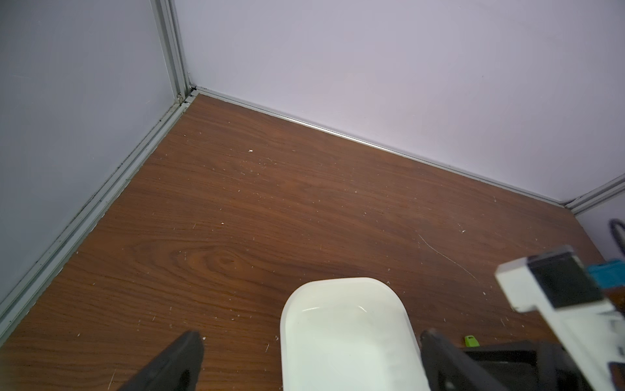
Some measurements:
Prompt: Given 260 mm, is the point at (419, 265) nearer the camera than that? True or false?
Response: false

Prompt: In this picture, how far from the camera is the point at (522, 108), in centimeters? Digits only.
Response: 49.9

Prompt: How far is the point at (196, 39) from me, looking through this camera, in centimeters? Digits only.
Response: 47.5

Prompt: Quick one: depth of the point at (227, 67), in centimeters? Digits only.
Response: 50.7

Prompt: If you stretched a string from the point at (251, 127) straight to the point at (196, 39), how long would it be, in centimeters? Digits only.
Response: 20.4

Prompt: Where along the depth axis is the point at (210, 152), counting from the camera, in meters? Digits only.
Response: 0.434

